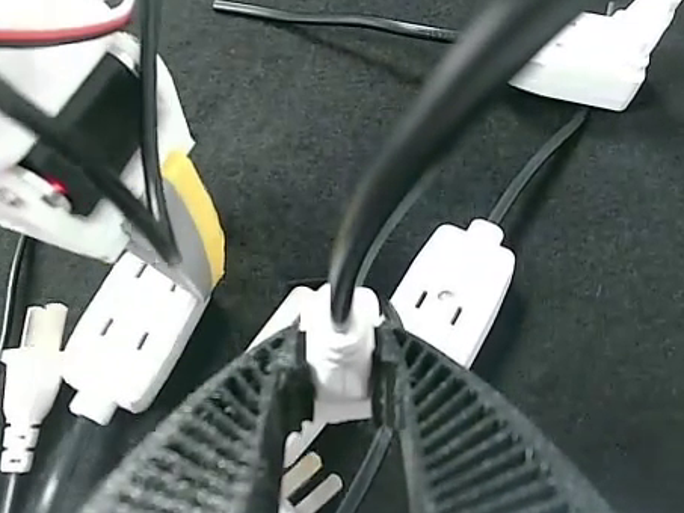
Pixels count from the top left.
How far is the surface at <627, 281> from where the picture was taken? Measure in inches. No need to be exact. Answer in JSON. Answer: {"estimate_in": 9}
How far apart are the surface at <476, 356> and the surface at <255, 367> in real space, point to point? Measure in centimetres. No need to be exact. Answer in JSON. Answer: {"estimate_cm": 12}
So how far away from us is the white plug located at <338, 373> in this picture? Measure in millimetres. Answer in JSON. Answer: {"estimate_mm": 125}
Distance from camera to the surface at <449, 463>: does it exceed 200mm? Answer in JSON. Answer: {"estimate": false}
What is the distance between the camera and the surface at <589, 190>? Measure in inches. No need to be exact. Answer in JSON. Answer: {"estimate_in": 9}
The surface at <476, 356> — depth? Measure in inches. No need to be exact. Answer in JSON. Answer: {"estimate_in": 9}
